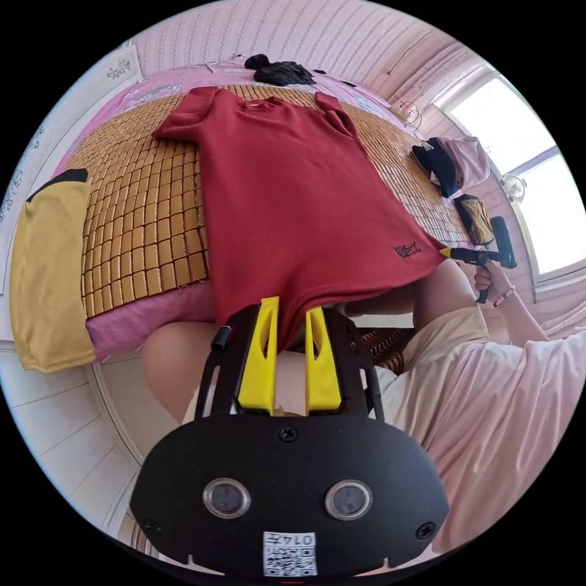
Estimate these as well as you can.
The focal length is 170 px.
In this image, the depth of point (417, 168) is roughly 48.5 cm.
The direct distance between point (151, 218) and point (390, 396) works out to 43.6 cm.
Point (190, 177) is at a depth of 21.6 cm.
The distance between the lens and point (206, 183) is 21.2 cm.
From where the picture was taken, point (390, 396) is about 18.7 cm away.
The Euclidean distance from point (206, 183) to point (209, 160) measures 5.5 cm.
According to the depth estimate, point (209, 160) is 21.2 cm from the camera.
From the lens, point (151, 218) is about 19.4 cm away.
